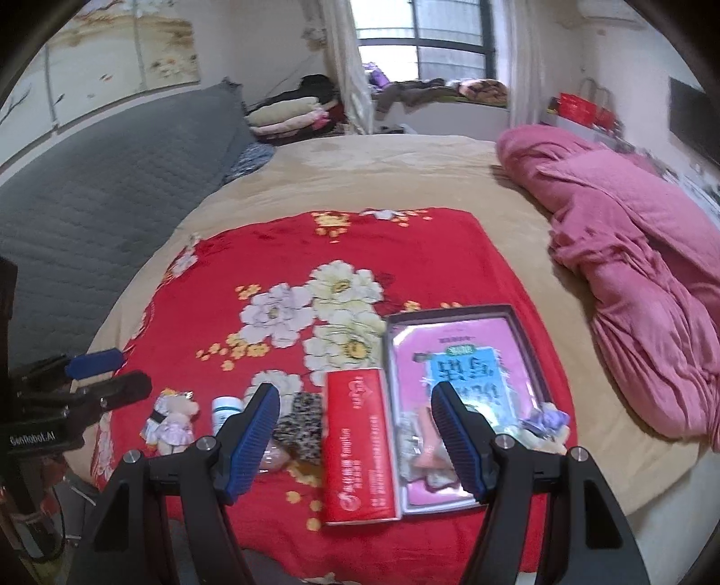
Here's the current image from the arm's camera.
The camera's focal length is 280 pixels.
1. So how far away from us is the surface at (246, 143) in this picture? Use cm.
It's about 142.5cm away.
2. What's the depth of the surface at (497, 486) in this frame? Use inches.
Close to 2.4in.
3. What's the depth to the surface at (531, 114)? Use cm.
About 187.1cm from the camera.
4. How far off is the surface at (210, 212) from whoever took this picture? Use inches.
Its depth is about 36.7in.
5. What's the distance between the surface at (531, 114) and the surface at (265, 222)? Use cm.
It comes to 299.8cm.
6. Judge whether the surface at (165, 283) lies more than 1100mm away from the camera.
no
